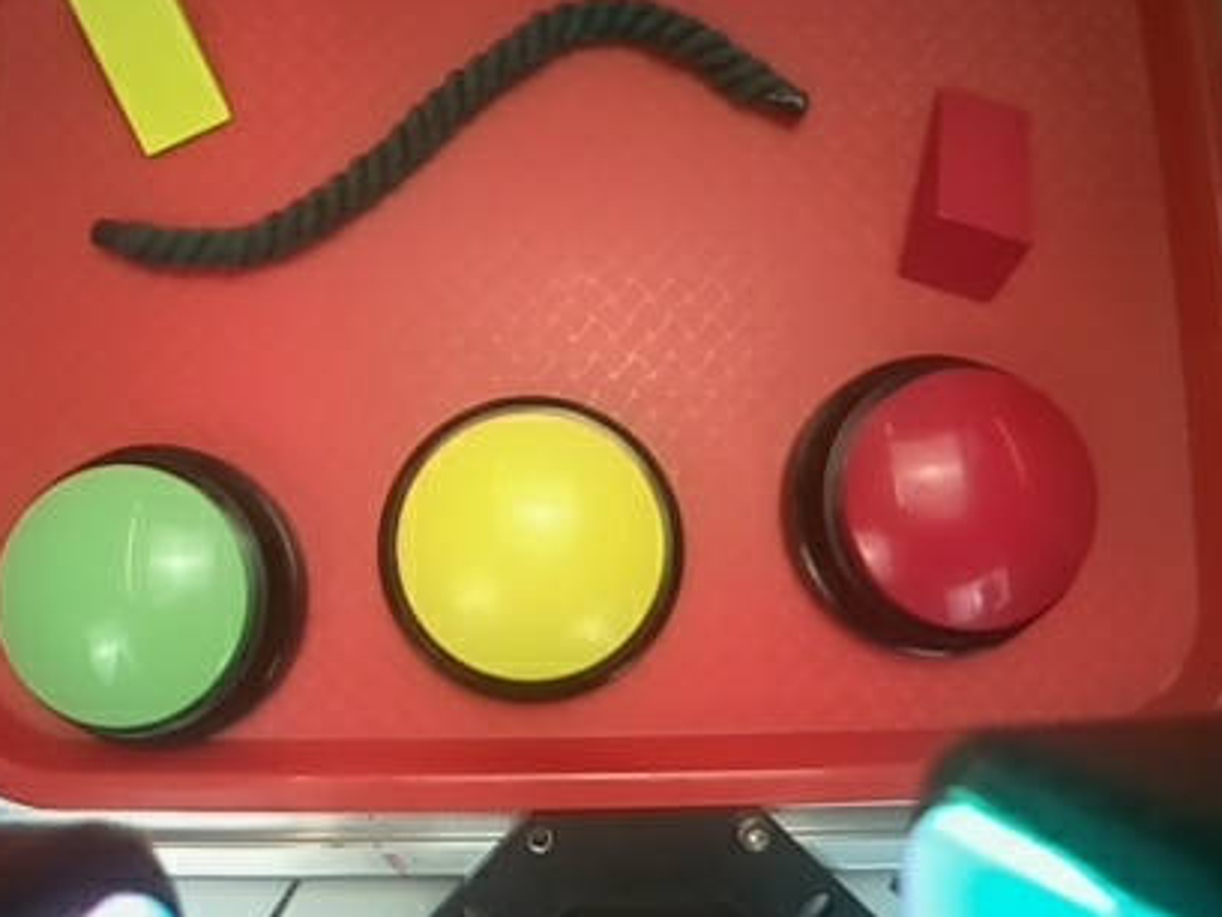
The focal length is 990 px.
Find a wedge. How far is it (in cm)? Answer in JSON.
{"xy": [142, 40], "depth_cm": 29.0}
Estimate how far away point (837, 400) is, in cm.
28.4
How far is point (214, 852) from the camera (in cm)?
28.9
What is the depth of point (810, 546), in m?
0.28
